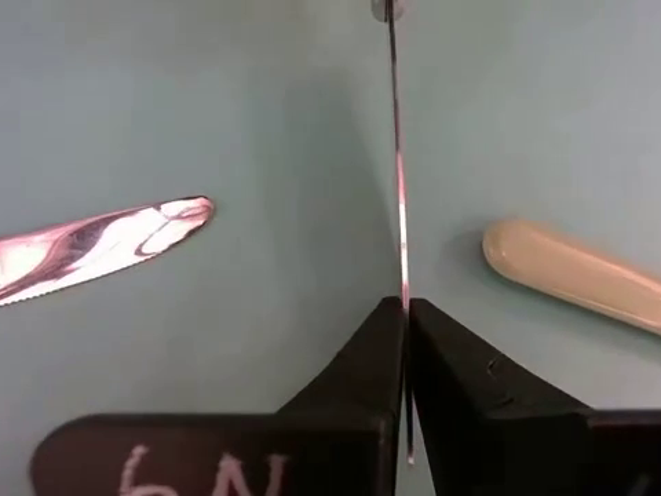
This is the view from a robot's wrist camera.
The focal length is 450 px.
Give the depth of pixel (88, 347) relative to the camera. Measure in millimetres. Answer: 105 mm
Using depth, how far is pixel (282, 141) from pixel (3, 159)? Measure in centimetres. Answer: 7.1 cm
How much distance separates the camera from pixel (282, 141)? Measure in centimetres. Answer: 12.7 cm
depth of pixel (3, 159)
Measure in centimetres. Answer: 12.1 cm
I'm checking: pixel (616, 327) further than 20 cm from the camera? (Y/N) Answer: N
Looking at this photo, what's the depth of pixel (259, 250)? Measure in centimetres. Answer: 11.5 cm
